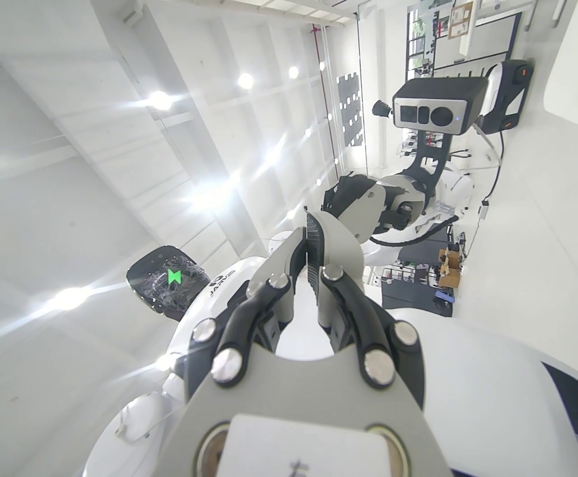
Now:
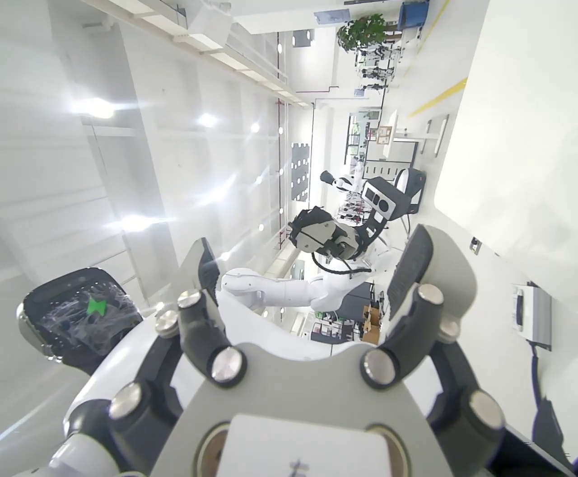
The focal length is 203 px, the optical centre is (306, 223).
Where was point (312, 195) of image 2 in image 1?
[368, 136]
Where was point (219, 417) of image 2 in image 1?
on the gripper
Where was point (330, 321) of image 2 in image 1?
[401, 266]
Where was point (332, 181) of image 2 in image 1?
[388, 113]
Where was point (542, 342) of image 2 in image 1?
out of view
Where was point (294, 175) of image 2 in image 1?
[344, 117]
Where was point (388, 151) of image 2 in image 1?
[467, 46]
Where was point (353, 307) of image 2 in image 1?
[426, 251]
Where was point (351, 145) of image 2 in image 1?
[414, 55]
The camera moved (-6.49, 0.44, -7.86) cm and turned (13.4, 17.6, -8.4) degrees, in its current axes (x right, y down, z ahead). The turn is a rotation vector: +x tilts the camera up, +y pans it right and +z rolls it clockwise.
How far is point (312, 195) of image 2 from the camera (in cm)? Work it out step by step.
Match in image 1: (368, 136)
Lens distortion: small
Corrected for the turn = (368, 136) rotated by (-13.4, -17.6, 8.4) degrees = (309, 195)
Parallax in x = 309 - 312 = -3 px, too small to triangulate
Depth by eye ≈ 826.9 cm
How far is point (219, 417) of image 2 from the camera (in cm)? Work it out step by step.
Match in image 1: it moves with the camera, so can't triangulate
Depth by eye ≈ 5.1 cm
